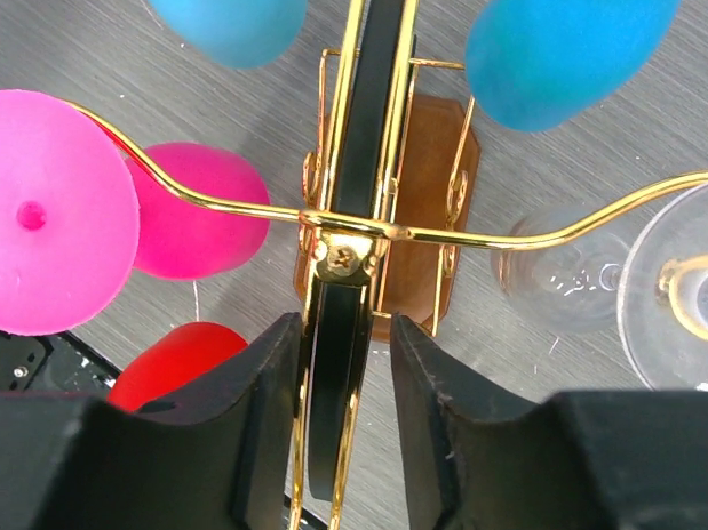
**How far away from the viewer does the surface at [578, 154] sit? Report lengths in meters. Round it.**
Around 0.38 meters

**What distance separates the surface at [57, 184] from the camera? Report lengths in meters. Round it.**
Around 0.14 meters

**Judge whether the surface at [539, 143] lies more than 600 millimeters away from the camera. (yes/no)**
No

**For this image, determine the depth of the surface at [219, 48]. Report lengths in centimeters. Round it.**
Around 25 centimeters

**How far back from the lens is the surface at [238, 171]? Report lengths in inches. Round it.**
Around 10 inches

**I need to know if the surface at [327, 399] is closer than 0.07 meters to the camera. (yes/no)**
No

